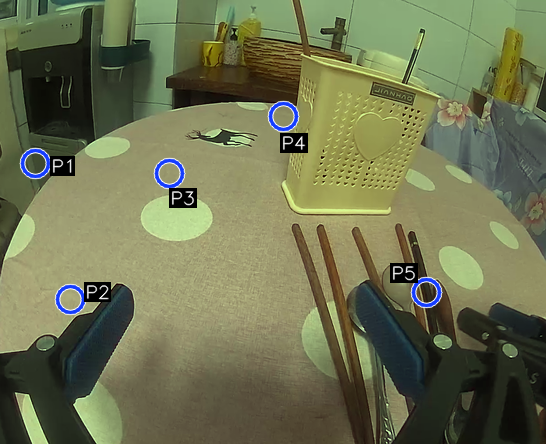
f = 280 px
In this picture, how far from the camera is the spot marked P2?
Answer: 6.3 inches
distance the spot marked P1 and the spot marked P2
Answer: 37.8 inches
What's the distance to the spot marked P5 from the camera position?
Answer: 9.0 inches
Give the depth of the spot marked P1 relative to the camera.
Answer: 28.9 inches
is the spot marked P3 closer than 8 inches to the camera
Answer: no
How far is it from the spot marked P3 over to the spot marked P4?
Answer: 12.6 inches
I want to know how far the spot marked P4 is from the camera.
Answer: 21.6 inches
